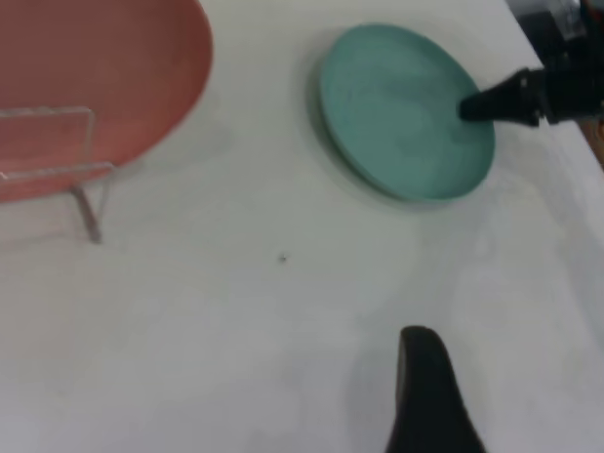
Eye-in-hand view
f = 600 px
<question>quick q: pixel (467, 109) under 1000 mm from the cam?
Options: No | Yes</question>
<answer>Yes</answer>
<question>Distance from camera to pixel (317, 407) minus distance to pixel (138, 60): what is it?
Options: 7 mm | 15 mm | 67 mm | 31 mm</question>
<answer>67 mm</answer>
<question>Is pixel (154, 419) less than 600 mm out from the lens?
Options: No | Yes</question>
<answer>Yes</answer>
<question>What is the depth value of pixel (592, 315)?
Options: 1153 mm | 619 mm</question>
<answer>619 mm</answer>
